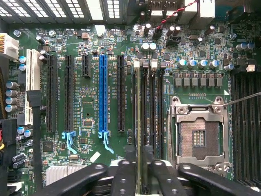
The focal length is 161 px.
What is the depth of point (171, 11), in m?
0.19
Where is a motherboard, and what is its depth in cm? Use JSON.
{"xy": [92, 98], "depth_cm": 19.7}
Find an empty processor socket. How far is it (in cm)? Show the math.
Position in the image: (198, 136)
Edge pixels: (176, 137), (228, 133)
Size in the image = sqrt((228 - 176)^2 + (137 - 133)^2) = 52 px
Physical size: about 6.7 cm
Depth = focal length * physical size / size in the image = 161 * 6.7 / 52 = 20.7 cm
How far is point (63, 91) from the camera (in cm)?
19.6
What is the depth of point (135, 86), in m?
0.20
